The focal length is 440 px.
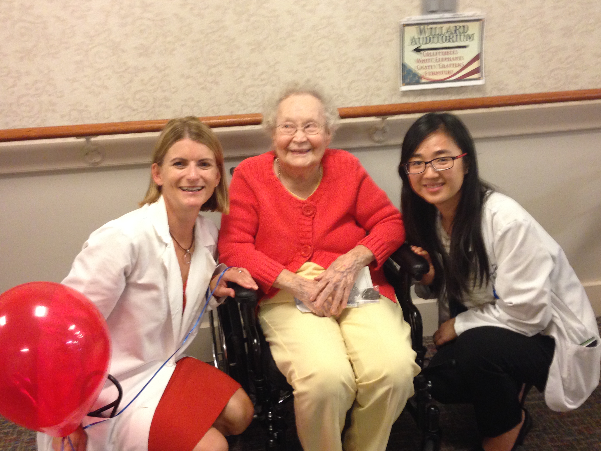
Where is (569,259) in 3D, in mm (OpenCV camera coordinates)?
(1385, 173, 2252)

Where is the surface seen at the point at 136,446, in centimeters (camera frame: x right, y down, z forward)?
(-43, 58, 115)

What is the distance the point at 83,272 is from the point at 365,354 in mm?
832

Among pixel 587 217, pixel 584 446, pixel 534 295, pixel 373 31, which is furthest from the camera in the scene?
pixel 587 217

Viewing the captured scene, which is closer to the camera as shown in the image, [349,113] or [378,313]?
[378,313]

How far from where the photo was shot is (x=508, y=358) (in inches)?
52.5

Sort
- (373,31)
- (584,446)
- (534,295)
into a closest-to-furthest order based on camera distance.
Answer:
(534,295) < (584,446) < (373,31)

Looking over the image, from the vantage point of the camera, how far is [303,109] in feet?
4.92

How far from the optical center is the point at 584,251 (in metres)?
2.26

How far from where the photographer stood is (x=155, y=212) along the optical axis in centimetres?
130

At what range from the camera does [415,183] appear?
144cm

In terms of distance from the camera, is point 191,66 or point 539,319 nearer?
point 539,319

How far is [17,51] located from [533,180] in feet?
7.47

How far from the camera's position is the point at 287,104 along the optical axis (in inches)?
60.1

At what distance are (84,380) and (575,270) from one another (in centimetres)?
234

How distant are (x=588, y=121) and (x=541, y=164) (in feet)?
0.93

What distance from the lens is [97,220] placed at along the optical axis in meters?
1.85

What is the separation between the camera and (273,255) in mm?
1547

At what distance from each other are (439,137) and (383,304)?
22.6 inches

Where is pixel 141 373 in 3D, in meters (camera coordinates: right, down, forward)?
(-0.46, 0.42, 1.25)

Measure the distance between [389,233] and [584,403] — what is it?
3.50 ft

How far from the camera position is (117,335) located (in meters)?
1.24
